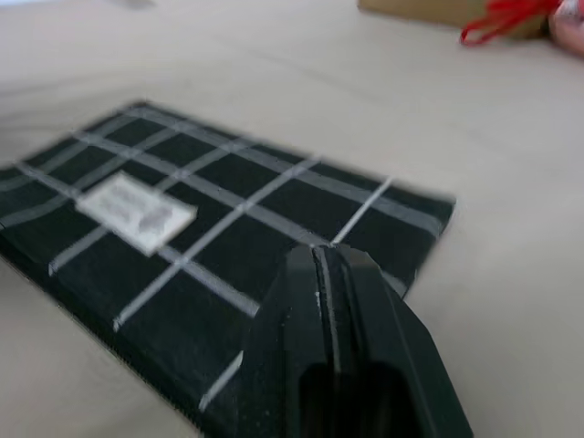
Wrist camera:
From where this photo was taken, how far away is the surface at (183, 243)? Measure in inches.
6

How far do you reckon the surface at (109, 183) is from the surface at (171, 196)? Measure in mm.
37

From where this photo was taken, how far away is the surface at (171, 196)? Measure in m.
0.17

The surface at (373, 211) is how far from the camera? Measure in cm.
16

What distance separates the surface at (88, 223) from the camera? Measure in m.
0.16

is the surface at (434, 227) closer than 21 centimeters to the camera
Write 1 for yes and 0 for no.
1

